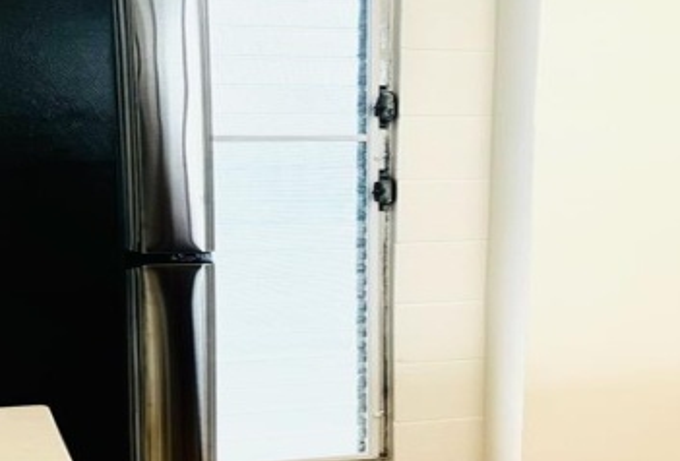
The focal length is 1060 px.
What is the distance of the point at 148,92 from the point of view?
2.04 m

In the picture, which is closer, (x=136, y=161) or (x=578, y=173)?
(x=136, y=161)

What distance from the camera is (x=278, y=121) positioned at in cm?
308

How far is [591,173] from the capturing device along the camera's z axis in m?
2.91

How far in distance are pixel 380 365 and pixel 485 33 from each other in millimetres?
1049

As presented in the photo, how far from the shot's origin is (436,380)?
10.6ft

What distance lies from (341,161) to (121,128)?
1202 mm

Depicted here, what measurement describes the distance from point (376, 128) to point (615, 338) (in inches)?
36.5

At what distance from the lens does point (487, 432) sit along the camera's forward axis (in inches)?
128

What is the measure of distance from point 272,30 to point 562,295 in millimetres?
1124

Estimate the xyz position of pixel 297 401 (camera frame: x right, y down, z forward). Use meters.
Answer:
(-0.12, 0.52, 3.23)

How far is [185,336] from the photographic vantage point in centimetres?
210

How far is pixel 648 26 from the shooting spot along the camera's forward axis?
9.42 feet

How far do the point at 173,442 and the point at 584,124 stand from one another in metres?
1.44

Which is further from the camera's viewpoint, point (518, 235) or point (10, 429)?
point (518, 235)

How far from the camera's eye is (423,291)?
10.4ft

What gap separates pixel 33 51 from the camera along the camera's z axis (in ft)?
6.35

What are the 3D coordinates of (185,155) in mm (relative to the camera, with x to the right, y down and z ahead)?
(-297, -145, 2073)

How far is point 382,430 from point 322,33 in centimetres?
122

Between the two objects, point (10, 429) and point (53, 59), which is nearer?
point (10, 429)

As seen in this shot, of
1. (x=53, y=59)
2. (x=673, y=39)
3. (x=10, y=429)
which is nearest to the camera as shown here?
(x=10, y=429)

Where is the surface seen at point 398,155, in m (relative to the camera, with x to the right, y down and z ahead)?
(0.17, -0.22, 3.09)

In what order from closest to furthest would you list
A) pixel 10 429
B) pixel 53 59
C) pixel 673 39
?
pixel 10 429, pixel 53 59, pixel 673 39
